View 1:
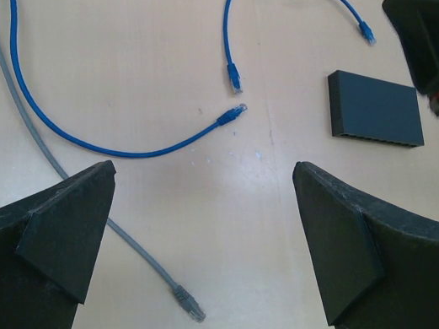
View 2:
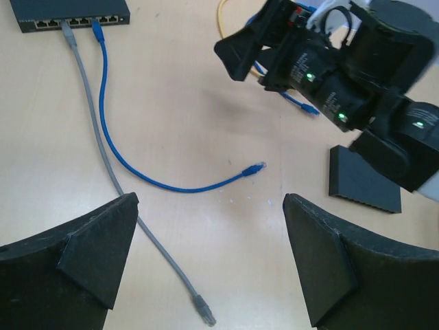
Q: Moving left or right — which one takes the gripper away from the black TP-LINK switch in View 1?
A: left
